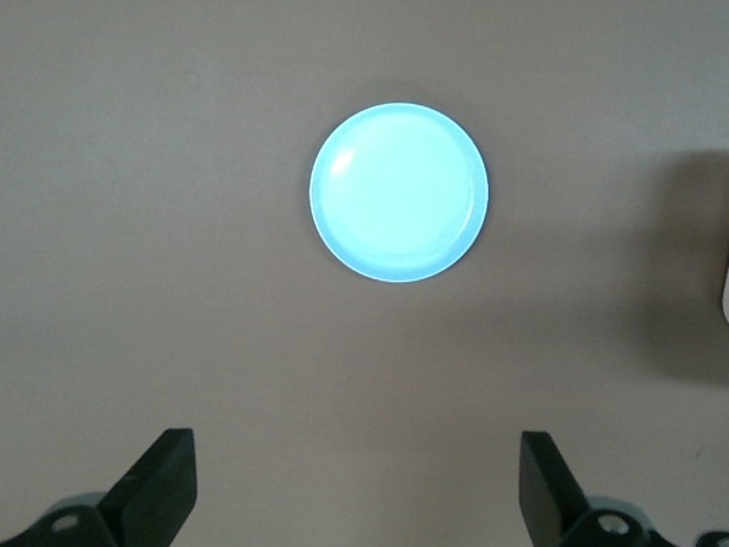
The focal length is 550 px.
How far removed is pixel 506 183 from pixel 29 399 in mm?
585

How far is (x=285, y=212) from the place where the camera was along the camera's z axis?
1.959 ft

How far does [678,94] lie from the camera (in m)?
0.56

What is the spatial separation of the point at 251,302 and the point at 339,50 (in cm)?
28.5

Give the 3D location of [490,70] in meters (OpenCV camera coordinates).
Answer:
(0.132, -0.212, 0.563)

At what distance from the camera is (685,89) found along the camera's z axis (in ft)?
1.82

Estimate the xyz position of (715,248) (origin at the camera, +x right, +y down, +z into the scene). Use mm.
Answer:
(384, -27, 580)

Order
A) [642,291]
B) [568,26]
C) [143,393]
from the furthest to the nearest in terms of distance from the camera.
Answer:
[143,393] → [642,291] → [568,26]

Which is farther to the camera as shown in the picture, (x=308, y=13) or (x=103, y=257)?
(x=103, y=257)

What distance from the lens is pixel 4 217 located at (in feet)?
2.01

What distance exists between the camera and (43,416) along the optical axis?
2.120 feet

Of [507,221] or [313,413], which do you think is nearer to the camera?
[507,221]

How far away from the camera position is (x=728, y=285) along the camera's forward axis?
56.8 centimetres

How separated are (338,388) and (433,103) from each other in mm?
328

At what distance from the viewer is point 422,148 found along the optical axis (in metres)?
0.57

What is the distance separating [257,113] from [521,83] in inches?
11.04

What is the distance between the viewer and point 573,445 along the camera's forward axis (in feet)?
2.04
